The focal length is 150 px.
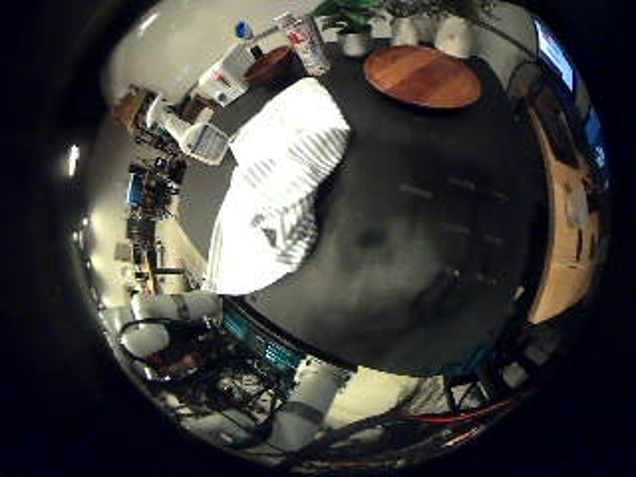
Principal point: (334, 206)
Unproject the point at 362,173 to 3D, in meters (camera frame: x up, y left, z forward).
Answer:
(0.049, -0.040, 0.252)

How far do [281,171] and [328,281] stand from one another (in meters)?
0.188

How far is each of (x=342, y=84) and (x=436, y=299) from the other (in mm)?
494

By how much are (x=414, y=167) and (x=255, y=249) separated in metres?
0.321

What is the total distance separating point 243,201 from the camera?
0.215m

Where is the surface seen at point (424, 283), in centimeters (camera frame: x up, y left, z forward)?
(-12.0, -12.6, 18.5)

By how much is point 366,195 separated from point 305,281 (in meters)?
0.181

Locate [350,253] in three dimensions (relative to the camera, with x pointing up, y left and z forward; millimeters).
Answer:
(-81, -18, 228)

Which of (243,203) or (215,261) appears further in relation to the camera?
(215,261)

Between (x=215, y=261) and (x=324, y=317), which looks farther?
(x=215, y=261)

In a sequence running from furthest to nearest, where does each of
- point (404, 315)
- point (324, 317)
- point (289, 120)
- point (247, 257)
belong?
point (289, 120)
point (247, 257)
point (324, 317)
point (404, 315)

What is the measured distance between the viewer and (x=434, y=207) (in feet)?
0.676

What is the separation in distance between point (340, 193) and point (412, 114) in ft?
0.702

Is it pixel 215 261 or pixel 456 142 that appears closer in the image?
pixel 456 142

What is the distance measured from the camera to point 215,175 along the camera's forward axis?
37.7 centimetres

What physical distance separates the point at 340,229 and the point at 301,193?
9.0 centimetres

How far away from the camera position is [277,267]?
0.223 meters

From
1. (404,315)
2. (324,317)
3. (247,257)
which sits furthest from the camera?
(247,257)

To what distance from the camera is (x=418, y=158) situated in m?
0.230

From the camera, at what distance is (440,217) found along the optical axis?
20.0 centimetres

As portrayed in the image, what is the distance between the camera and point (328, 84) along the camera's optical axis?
337 millimetres

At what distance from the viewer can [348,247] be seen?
232 mm

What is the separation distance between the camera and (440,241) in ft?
0.632
